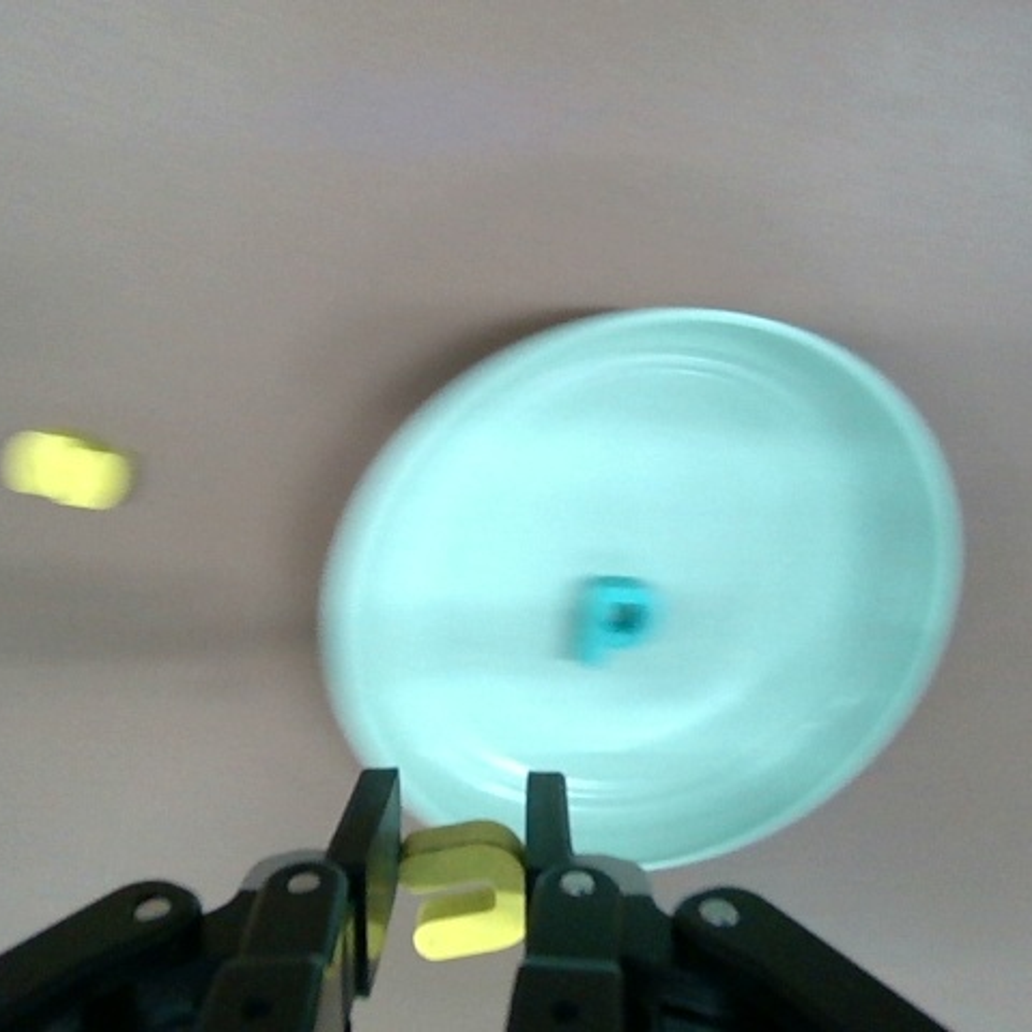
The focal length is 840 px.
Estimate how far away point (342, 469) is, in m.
0.255
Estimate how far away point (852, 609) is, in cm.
29.3
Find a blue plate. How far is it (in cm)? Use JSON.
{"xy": [648, 564], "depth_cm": 27.8}
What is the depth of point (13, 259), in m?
0.220
